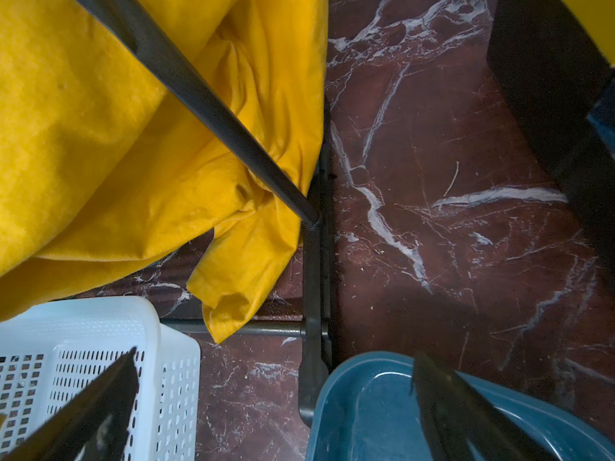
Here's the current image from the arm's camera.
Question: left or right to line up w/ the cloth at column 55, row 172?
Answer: left

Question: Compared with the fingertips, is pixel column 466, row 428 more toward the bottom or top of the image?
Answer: bottom

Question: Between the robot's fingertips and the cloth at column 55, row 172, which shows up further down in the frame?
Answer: the robot's fingertips

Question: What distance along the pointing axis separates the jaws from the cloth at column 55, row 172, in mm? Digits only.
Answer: 32

